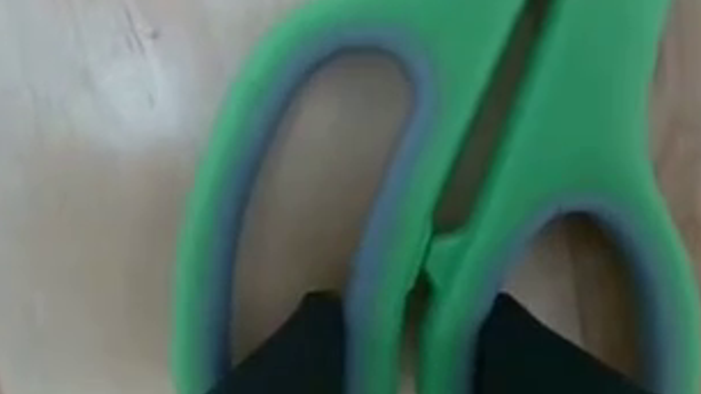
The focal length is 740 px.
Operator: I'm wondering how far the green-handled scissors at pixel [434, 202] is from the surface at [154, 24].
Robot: 3.7 cm
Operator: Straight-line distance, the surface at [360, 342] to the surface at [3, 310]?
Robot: 4.6 cm
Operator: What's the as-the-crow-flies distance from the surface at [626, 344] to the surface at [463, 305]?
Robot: 2.3 cm
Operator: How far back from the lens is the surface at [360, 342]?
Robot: 9.0 cm
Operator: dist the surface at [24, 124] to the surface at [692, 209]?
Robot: 7.9 cm
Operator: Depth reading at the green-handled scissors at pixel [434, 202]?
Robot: 8.6 cm
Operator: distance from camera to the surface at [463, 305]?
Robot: 8.8 cm
